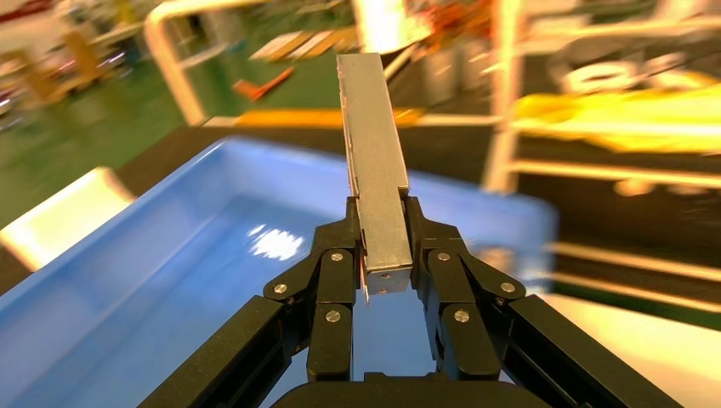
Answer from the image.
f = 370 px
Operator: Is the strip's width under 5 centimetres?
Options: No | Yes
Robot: Yes
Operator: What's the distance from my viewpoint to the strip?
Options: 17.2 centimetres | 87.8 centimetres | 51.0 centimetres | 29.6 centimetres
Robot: 17.2 centimetres
